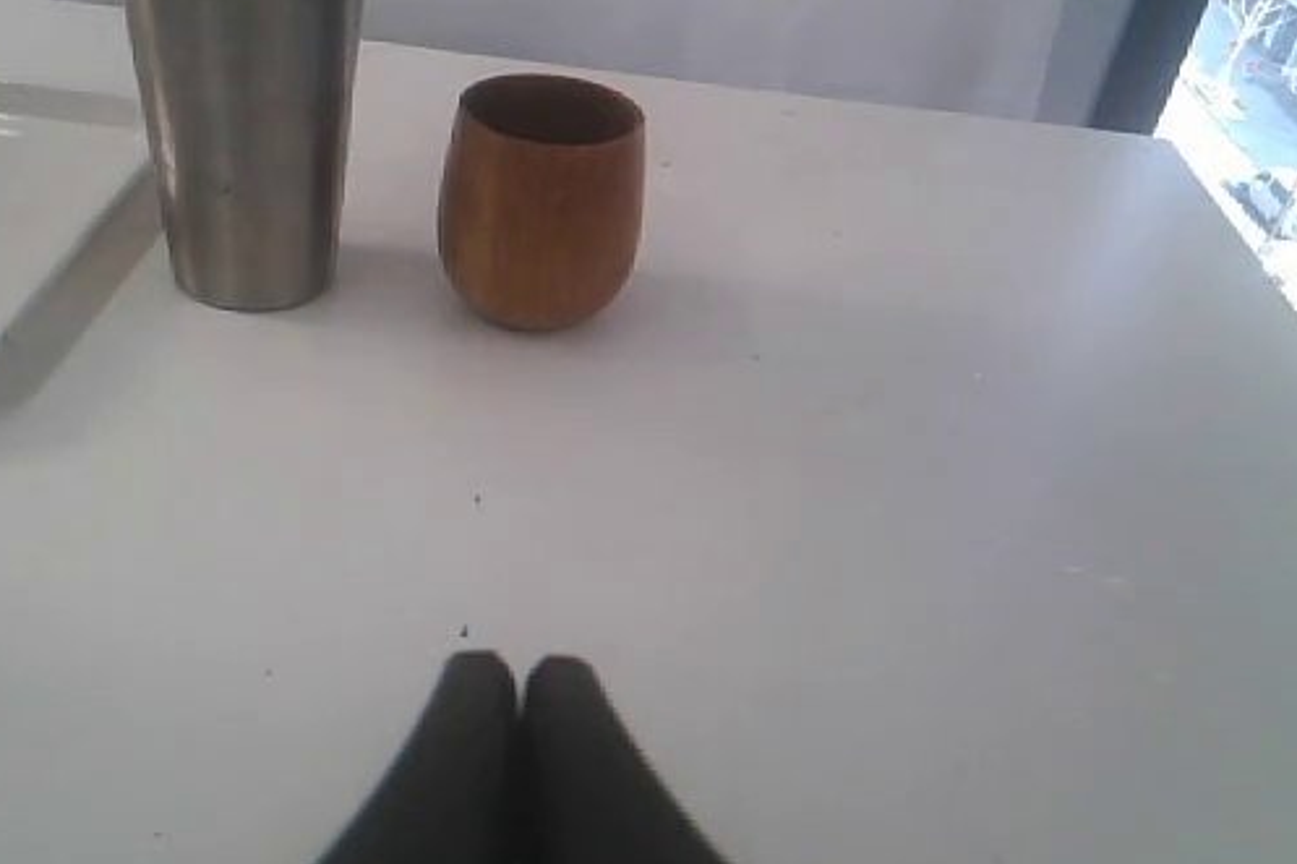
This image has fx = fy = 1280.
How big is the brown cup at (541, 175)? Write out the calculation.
Real size ≈ 10.0 cm
Opposite edges: (541, 77), (541, 330)
Size in the image = 330 - 77 = 253 px
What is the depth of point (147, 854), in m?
0.293
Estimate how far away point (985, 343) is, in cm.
51.6
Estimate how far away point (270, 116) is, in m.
0.431
